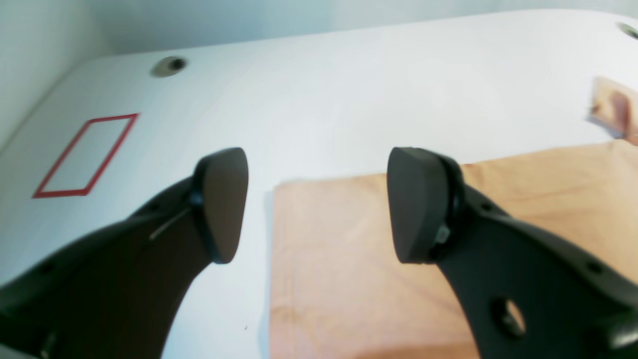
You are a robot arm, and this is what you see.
Comparing the T-shirt at x=359, y=269 and the spot at x=130, y=245, the more distant object is the T-shirt at x=359, y=269.
Comparing the spot at x=175, y=167 and the spot at x=296, y=32, the more distant object is the spot at x=296, y=32.
Comparing the spot at x=190, y=308 and the spot at x=148, y=123, the more distant object is the spot at x=148, y=123.
